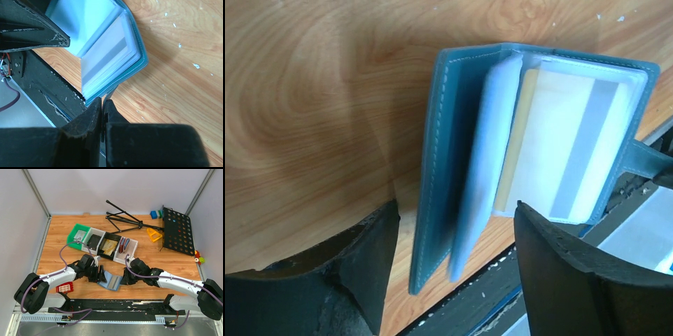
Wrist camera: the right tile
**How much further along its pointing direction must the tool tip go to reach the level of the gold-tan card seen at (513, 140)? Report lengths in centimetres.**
roughly 3.5cm

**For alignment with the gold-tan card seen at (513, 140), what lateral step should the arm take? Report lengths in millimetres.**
right 31mm

